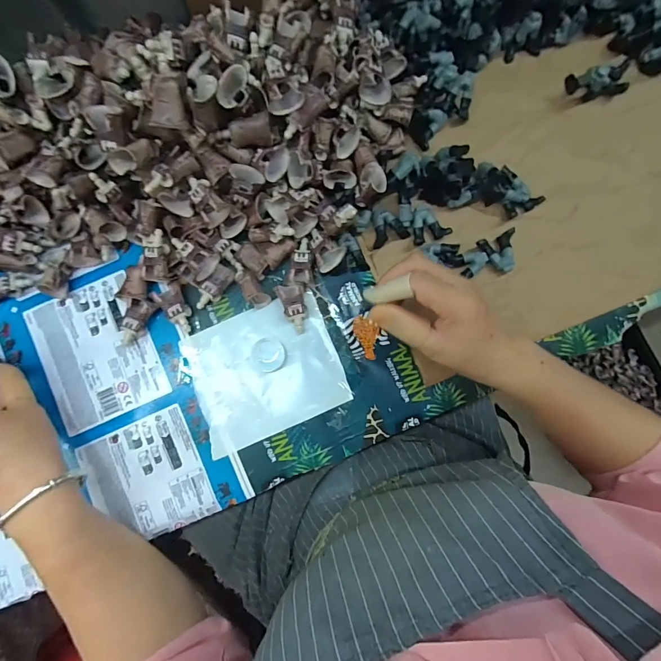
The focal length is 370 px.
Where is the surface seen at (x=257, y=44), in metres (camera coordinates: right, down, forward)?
(-0.062, -0.242, 0.311)

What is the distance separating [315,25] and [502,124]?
0.219 m

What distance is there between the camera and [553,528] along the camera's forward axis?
217 millimetres

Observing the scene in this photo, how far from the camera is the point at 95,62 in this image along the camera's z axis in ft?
1.016

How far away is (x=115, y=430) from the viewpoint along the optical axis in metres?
0.358

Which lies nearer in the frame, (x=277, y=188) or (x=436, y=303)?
(x=436, y=303)

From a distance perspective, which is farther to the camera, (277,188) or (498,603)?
(277,188)

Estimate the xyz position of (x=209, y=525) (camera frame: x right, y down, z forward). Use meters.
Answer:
(-0.157, 0.253, 0.476)

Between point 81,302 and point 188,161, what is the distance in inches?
7.10

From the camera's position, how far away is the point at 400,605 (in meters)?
0.217

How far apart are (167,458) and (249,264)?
0.669 ft

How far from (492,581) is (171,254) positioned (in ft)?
1.166

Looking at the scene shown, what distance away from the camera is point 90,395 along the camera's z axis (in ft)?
1.184

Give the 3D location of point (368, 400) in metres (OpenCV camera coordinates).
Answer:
(0.037, 0.068, 0.359)

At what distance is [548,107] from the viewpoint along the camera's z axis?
38.8cm

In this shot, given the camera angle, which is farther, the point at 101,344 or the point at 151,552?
the point at 101,344

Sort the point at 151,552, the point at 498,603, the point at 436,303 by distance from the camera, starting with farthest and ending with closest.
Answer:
the point at 151,552 → the point at 436,303 → the point at 498,603

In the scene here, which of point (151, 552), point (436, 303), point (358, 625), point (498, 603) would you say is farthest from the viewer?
point (151, 552)

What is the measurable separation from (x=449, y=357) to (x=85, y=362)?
1.133 feet

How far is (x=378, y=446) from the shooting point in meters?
0.429

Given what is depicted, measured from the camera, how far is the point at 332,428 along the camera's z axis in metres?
0.352

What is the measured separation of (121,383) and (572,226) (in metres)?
0.477

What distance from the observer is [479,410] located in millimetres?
482
